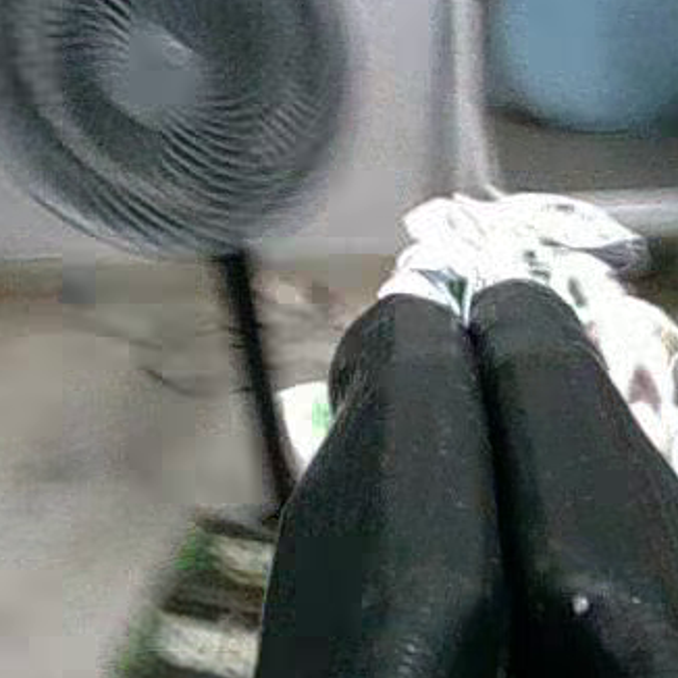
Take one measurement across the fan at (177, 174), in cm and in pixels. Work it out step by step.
Real size ≈ 20.3 cm
Endpoints: (5, 151), (304, 192)
Apparent size = √((304 − 5)² + (192 − 151)²) = 302 px
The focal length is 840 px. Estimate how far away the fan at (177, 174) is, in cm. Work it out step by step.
Depth = focal length × real size / apparent size = 840 × 20.3 / 302 = 56.5 cm
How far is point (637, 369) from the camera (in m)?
0.111
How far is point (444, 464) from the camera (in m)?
0.063
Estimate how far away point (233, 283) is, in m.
0.769
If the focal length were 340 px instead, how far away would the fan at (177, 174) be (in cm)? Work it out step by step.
Depth = focal length × real size / apparent size = 340 × 20.3 / 302 = 22.9 cm
